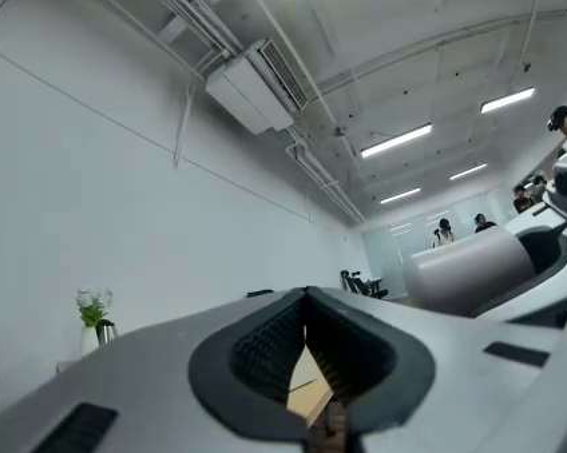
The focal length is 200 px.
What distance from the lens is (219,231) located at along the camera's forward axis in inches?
69.86

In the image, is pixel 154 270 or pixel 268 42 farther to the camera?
pixel 268 42

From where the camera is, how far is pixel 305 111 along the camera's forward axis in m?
2.985

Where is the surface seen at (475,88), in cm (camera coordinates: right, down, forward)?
(372.6, -252.5, 233.8)

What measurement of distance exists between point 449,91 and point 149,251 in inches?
191.55

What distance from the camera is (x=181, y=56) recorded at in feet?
4.872

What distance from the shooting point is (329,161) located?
174.46 inches

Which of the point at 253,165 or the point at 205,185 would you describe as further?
the point at 253,165

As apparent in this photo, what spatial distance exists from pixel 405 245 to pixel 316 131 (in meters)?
4.280

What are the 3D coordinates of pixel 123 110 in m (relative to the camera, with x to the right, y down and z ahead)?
(-1.195, -0.794, 1.120)

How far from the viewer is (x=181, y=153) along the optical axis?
156.0 centimetres

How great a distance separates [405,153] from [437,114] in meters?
1.360

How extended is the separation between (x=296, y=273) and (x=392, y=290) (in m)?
4.201

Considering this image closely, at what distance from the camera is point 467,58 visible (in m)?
1.776

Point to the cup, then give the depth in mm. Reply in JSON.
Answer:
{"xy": [468, 270], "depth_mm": 112}

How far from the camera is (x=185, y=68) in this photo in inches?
65.99

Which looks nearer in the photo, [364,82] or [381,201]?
[364,82]

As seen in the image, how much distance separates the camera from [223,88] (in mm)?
1671
